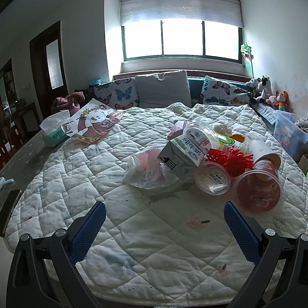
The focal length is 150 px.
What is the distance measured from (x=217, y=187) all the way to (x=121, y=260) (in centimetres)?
19.3

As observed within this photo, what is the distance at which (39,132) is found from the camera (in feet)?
2.07

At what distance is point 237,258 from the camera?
0.468 ft

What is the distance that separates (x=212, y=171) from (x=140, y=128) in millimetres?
315

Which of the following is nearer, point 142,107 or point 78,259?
point 78,259

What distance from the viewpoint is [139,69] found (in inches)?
82.80

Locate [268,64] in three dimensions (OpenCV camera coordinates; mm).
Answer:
(1342, -1114, 1090)

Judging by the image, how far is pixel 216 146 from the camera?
0.966ft

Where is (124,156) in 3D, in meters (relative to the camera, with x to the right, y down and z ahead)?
(-0.078, 0.007, 0.379)

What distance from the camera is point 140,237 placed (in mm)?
195

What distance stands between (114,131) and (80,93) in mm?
1453

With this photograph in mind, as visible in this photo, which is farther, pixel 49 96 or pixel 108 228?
pixel 49 96

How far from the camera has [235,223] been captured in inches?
3.16

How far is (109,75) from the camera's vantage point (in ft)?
5.74

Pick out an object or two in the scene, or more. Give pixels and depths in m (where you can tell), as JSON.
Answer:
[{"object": "white quilt", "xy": [117, 185], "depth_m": 0.293}, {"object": "tissue box", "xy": [52, 133], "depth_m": 0.465}, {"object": "clear storage box", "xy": [292, 133]}, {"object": "cartoon picture sheet", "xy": [90, 121], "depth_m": 0.526}, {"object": "milk carton", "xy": [183, 154], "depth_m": 0.234}, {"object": "round lidded tub", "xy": [211, 178], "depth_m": 0.247}]

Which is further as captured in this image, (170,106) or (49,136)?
(170,106)

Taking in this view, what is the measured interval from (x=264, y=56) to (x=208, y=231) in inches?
81.95

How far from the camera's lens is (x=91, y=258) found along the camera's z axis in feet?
0.54
